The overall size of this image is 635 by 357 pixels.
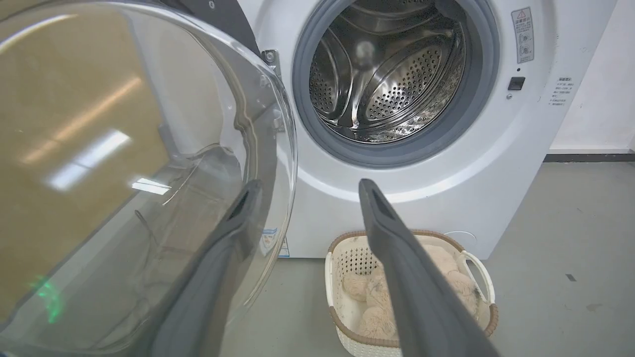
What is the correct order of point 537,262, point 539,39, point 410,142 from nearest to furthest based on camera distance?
1. point 539,39
2. point 410,142
3. point 537,262

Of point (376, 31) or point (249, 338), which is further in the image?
point (376, 31)

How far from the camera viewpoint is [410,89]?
76.3 cm

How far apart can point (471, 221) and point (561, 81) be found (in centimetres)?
32.1

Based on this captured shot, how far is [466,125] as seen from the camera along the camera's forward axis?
0.45m

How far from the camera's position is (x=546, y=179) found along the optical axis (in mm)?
938

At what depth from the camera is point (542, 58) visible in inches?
14.36

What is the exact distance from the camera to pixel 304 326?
1.829ft

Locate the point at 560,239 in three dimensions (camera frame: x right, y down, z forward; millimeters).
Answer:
(741, 200, 698)

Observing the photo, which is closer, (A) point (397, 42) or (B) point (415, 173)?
(B) point (415, 173)

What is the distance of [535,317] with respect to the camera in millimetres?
529

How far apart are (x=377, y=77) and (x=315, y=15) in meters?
0.45

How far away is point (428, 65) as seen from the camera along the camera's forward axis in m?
0.69

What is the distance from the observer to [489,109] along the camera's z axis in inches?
16.70

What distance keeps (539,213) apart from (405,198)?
2.036 feet

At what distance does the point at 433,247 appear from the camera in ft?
1.74

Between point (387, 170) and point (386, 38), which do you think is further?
point (386, 38)

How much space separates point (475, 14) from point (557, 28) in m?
0.12

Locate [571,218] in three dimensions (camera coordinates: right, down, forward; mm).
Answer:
(846, 150, 760)

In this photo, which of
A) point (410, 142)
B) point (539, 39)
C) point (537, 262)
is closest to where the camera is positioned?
point (539, 39)

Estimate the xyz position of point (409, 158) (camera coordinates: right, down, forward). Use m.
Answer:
(0.189, -0.029, 0.493)

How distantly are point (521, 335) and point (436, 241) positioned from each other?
267mm

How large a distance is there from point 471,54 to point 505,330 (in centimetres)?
58.3
